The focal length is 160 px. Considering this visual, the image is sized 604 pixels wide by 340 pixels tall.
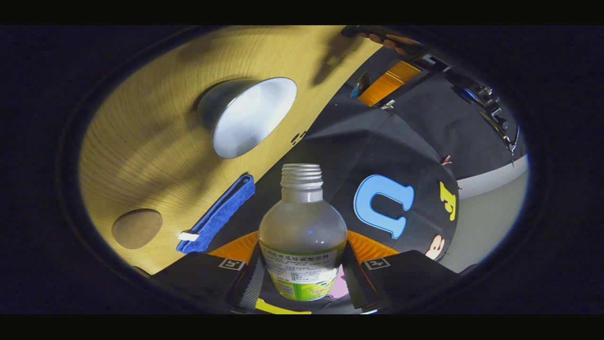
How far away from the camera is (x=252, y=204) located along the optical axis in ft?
1.662

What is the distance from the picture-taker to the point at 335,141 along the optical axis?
55.4 centimetres

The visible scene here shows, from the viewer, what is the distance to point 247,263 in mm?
75

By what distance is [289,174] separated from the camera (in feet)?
0.313

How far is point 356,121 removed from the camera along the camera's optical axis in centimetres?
54.5

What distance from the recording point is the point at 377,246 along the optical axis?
90 millimetres

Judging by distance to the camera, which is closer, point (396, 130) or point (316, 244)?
point (316, 244)

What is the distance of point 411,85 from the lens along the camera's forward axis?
47.3 cm

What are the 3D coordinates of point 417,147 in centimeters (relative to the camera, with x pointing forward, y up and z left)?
(52.7, 14.1, -51.7)

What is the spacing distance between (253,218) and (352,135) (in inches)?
20.01

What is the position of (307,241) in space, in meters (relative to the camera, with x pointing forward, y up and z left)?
(0.079, -0.044, -0.002)

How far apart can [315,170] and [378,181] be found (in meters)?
0.542

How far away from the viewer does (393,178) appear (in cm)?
56.1

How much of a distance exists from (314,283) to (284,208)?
0.074 meters

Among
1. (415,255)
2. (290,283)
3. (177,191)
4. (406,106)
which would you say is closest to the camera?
(415,255)

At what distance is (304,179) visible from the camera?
93 millimetres

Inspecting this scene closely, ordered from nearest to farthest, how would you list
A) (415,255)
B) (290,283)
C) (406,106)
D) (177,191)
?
(415,255), (290,283), (177,191), (406,106)

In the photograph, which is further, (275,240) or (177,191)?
(177,191)

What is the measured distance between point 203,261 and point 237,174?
27.5cm

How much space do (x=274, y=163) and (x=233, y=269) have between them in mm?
518

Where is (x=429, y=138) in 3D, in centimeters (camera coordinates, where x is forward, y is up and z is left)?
(45.9, 17.7, -53.8)

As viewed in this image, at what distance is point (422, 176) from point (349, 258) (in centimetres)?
75.9

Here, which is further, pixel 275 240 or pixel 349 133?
pixel 349 133
